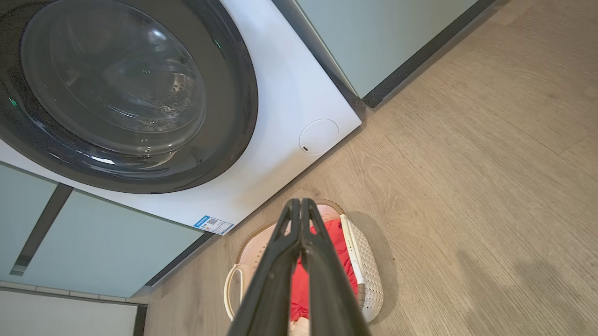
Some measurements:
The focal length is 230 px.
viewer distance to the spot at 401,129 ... 0.585 m
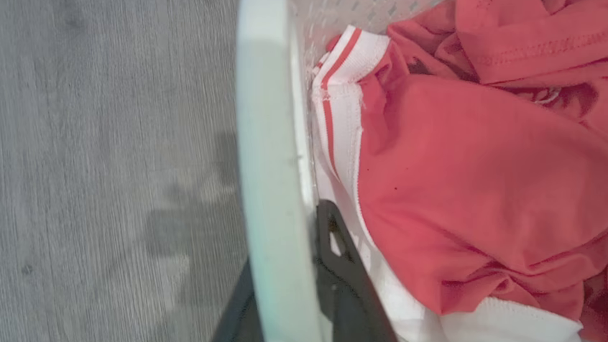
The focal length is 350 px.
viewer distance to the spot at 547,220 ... 0.162 m
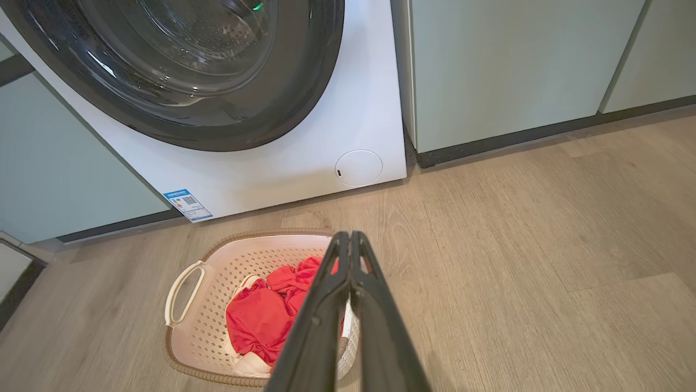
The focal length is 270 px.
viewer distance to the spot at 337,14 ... 0.379 m
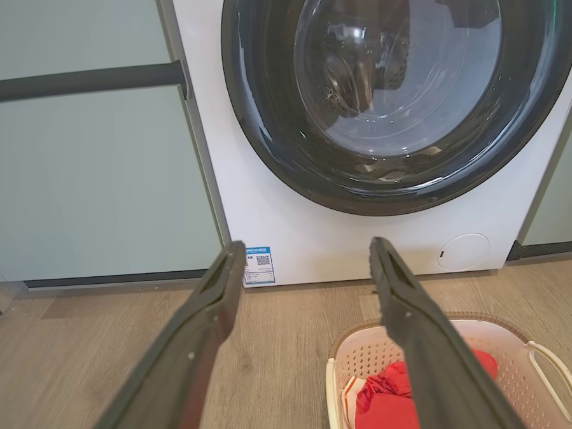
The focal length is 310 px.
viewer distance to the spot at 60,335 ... 0.723 m
